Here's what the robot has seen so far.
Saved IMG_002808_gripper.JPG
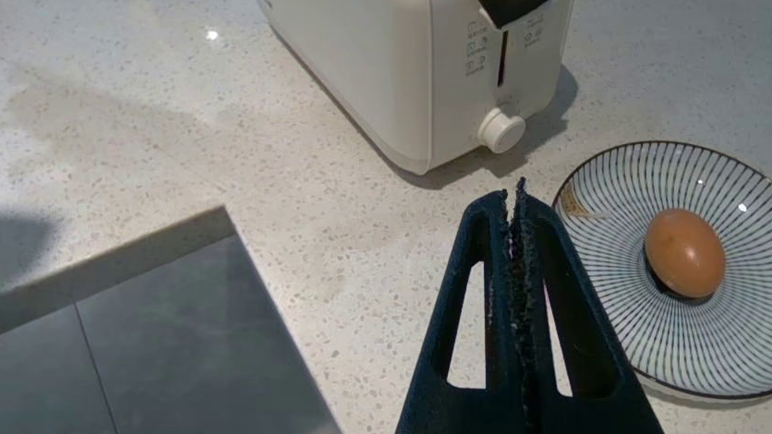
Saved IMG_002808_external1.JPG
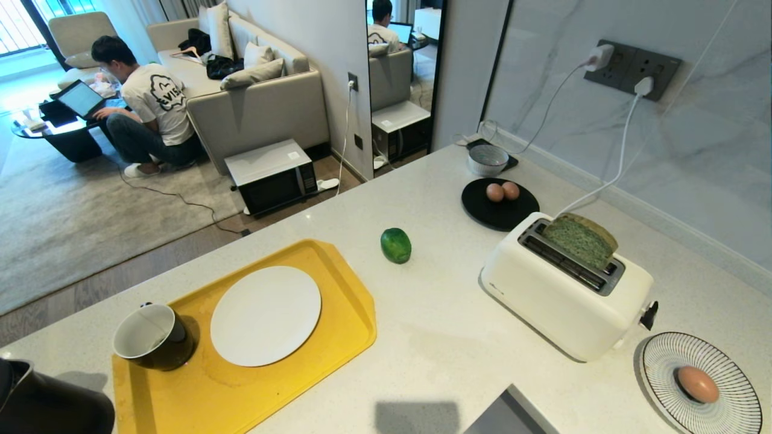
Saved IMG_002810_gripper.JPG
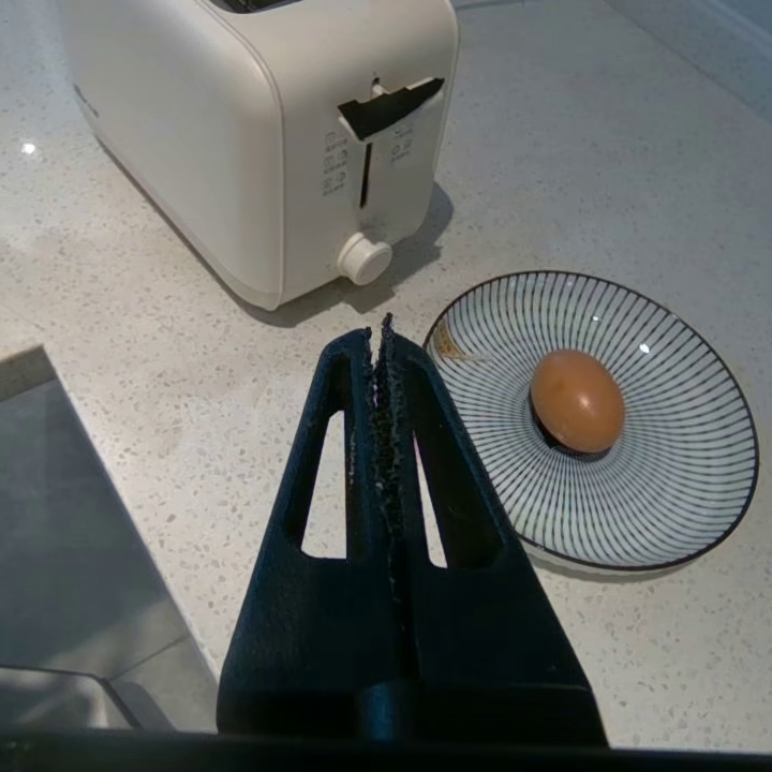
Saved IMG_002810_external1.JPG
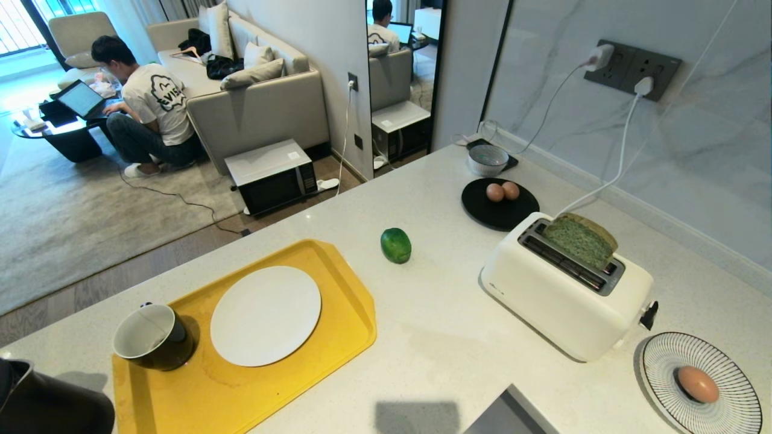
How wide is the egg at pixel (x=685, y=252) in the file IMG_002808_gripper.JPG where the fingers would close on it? about 4.3 centimetres
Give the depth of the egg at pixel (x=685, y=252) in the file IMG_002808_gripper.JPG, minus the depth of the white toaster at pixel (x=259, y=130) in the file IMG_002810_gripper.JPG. 6.4 centimetres
